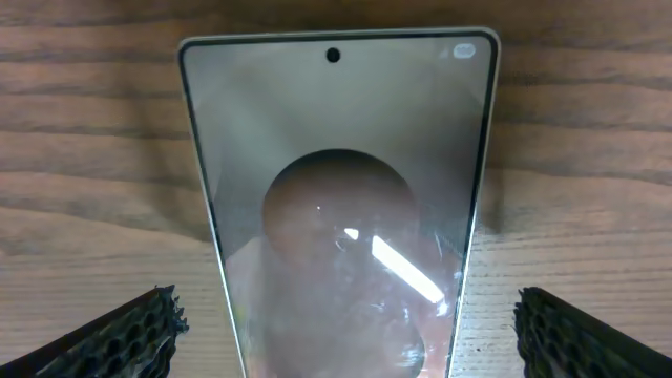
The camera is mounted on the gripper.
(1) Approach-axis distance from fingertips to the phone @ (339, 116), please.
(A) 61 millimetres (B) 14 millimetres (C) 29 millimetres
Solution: (B)
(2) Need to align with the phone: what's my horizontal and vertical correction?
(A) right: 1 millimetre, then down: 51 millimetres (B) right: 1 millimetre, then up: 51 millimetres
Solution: (B)
